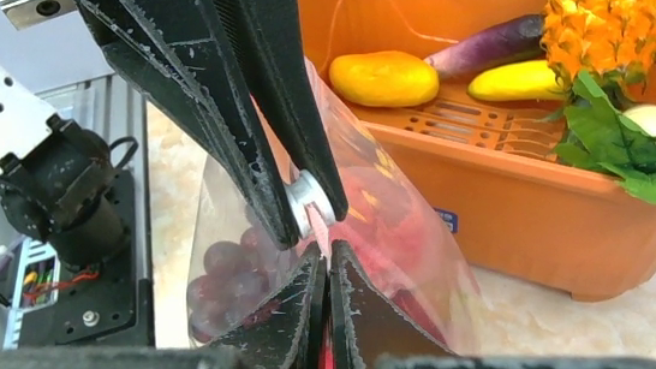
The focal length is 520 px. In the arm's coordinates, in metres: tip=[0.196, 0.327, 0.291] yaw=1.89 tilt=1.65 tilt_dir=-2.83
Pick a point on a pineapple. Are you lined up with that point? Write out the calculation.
Pineapple: at (610, 6)
Spot straight below the gripper: (330, 251)
Offset right in the image: about 0.190 m
Offset up in the image: about 0.259 m
Image right, in the arm's axes = (cos(yaw), sin(yaw)) = (cos(1.89), sin(1.89)) = (-0.314, 0.949)
Image up, in the arm's axes = (-sin(yaw), cos(yaw)) = (-0.949, -0.314)
Move = offset right * image right + offset up * image up = 0.190 * (-0.314, 0.949) + 0.259 * (-0.949, -0.314) = (-0.305, 0.099) m
New position = tip + move = (0.196, 0.327) + (-0.305, 0.099) = (-0.109, 0.426) m
Distance to move = sqrt((-0.305)^2 + 0.099^2) = 0.321 m
Lined up (within 0.02 m)? 0.321 >= 0.02, so no
